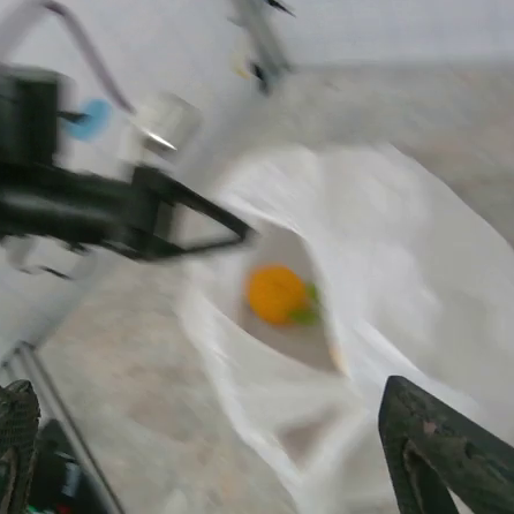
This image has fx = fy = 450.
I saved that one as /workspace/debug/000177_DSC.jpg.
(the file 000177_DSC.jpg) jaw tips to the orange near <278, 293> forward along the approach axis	0.342 metres
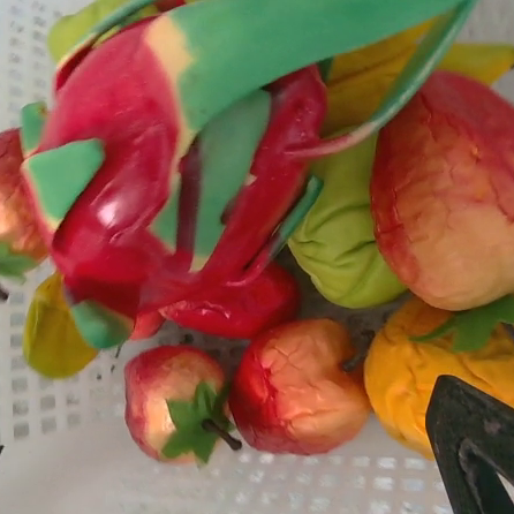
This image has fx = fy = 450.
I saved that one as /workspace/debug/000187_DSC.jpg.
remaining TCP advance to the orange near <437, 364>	0.036 metres
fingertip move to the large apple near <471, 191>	right: 0.065 metres, then up: 0.034 metres, then forward: 0.036 metres
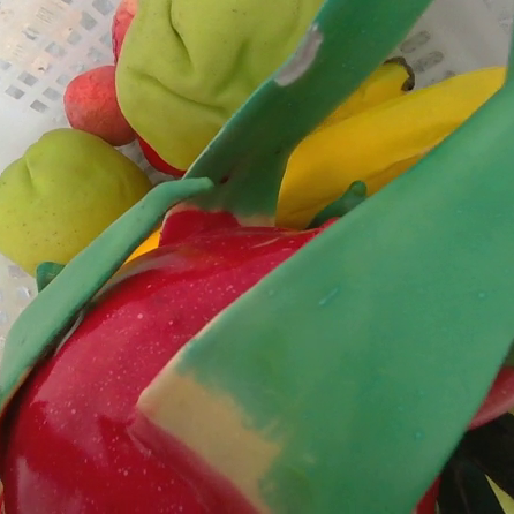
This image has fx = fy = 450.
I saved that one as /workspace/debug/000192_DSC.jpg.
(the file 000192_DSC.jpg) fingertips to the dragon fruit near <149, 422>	0.033 metres
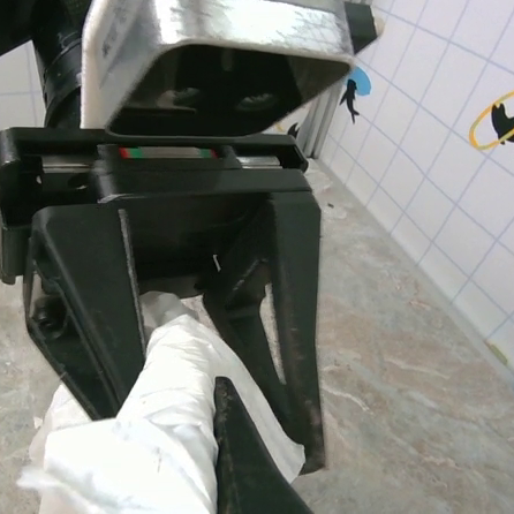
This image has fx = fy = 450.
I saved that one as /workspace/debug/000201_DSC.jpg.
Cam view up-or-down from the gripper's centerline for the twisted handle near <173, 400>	up
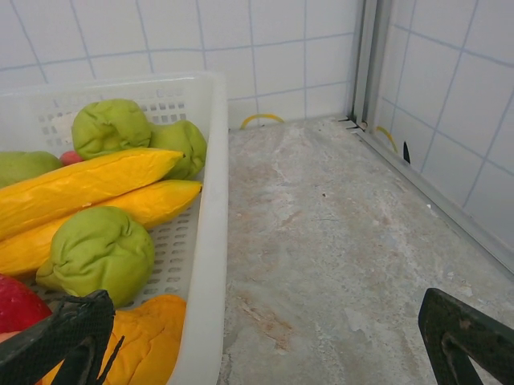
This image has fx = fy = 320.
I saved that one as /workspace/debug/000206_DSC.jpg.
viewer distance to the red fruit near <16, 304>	0.189 metres
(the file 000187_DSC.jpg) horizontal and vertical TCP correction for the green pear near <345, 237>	right: 0.048 metres, then up: 0.004 metres
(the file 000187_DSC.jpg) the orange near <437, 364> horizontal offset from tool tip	right: 0.070 metres
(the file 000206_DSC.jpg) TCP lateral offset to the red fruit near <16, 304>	left: 0.151 metres
